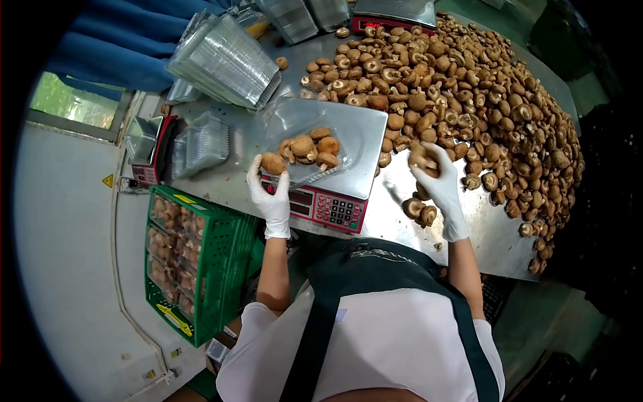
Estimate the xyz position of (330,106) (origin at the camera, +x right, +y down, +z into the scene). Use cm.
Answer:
(0.5, -25.0, 47.5)

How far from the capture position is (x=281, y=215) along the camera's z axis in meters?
0.364

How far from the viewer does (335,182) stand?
46.0 cm

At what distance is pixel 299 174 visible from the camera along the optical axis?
1.536 feet

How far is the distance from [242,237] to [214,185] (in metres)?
0.244

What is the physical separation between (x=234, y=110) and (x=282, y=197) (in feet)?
1.689

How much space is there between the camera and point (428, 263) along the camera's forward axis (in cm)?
43.7

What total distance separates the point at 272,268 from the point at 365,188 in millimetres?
259

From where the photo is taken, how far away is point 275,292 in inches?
14.98

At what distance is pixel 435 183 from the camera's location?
0.311 metres

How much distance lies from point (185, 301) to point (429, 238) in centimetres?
96.2

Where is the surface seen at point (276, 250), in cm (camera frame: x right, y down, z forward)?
(-9.9, 8.6, 38.0)

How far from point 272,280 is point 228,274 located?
0.481 m

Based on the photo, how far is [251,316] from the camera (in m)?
0.280

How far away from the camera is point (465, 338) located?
186 mm

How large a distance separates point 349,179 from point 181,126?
2.579ft

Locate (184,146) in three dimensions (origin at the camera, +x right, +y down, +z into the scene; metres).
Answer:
(-0.562, -0.231, 0.632)

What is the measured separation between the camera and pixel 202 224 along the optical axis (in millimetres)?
628
